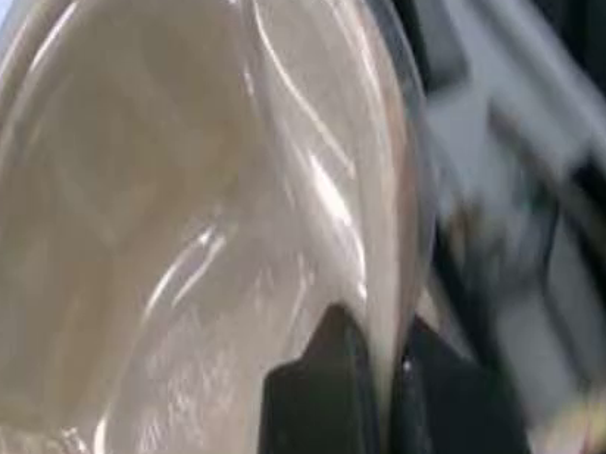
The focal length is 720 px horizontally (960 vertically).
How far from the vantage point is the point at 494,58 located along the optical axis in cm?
105.3

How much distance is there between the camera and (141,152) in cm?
18.2

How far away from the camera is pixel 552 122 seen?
1039mm

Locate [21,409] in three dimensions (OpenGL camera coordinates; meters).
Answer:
(-0.074, -0.036, -0.184)

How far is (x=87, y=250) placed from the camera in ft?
0.613

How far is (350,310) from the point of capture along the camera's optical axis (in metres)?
0.137

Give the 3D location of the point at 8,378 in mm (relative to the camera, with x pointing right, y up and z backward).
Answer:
(-76, -30, -182)

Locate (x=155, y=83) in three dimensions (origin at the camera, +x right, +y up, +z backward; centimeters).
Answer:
(-3.6, 2.6, -17.6)

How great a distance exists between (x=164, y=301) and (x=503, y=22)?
937 millimetres

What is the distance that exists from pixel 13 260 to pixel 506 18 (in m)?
0.954

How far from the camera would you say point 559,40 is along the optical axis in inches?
42.04

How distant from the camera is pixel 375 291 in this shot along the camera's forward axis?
0.132 meters

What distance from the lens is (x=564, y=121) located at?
103.3 cm

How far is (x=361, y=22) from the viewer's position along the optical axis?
13.9cm
